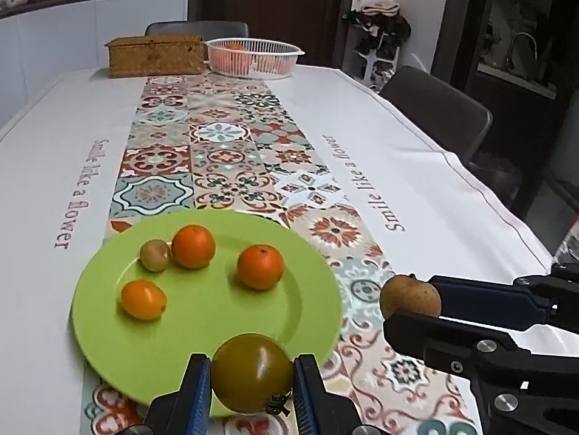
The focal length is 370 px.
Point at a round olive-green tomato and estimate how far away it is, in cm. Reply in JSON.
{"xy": [251, 372], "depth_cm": 11.0}
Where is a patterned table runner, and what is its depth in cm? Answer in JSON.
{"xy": [220, 143], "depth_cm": 54.9}
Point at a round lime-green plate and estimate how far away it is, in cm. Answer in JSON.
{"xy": [299, 307], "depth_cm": 30.4}
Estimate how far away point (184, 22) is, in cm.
105.4
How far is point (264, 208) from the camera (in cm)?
42.5
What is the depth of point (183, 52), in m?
0.832
